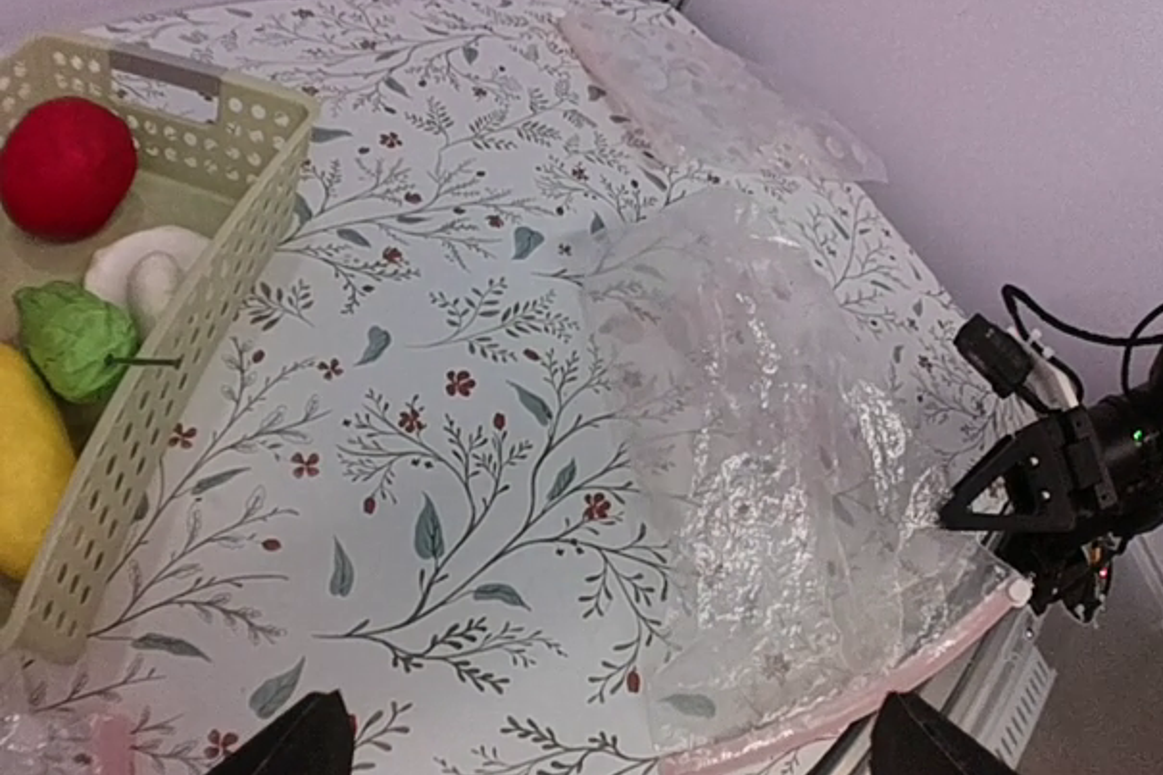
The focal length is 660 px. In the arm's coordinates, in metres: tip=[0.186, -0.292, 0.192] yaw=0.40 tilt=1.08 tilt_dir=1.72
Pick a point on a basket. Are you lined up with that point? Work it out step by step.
Basket: pixel (220, 177)
Spot straight below the gripper: (420, 758)
Gap right in the picture ≈ -0.169 m
Gap up in the picture ≈ 0.279 m
Picture right, in the arm's axes = (cos(yaw), sin(yaw)) = (cos(0.40), sin(0.40)) = (0.921, 0.389)
Picture up, in the arm's axes = (-sin(yaw), cos(yaw)) = (-0.389, 0.921)
Move = gap right * picture right + gap up * picture up = -0.169 * (0.921, 0.389) + 0.279 * (-0.389, 0.921) = (-0.264, 0.191) m
Target = tip + move = (0.186, -0.292) + (-0.264, 0.191) = (-0.078, -0.101) m
Distance to move = sqrt((-0.264)^2 + 0.191^2) = 0.326 m
Lined up (within 0.02 m)? 0.326 >= 0.02, so no
